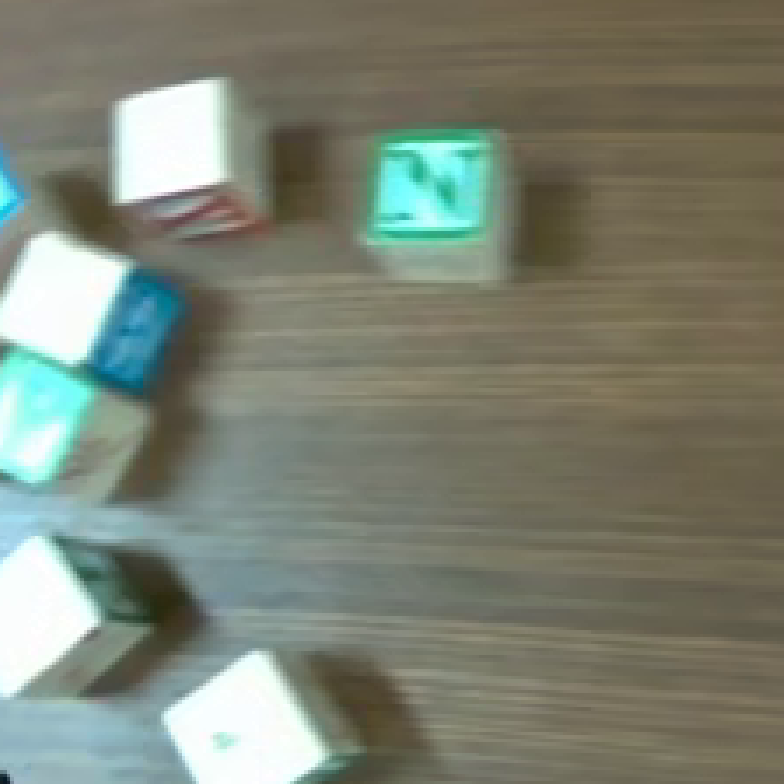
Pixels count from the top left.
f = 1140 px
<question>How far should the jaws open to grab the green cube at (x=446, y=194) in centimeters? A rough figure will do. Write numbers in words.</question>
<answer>four centimetres</answer>
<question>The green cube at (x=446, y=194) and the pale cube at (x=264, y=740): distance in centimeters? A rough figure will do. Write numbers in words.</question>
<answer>fourteen centimetres</answer>
